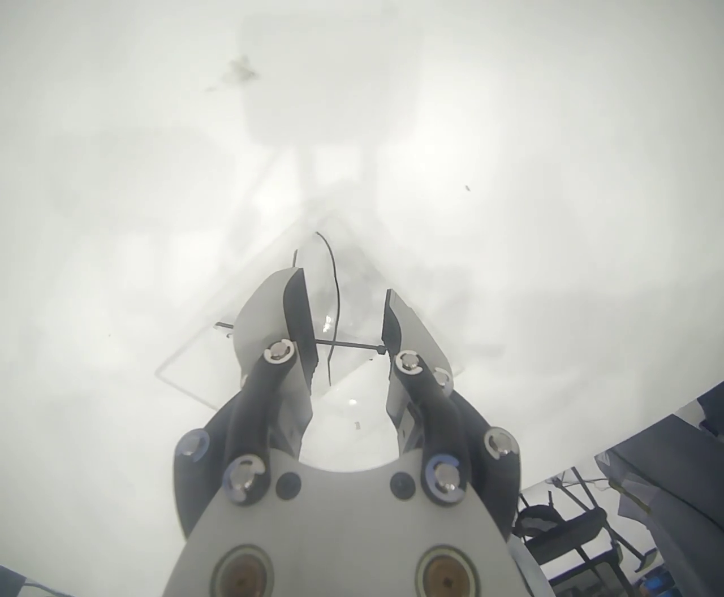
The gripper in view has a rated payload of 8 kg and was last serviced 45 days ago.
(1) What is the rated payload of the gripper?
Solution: The gripper's rated payload is 8 kg.
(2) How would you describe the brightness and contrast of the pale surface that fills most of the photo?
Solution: It is very bright and washed out, with low contrast.
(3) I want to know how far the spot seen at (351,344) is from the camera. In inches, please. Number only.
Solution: 6.5
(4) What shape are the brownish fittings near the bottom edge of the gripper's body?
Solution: They are round.
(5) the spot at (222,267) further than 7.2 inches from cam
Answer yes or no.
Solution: no
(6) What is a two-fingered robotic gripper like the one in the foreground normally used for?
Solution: It is normally used for grasping and holding objects.
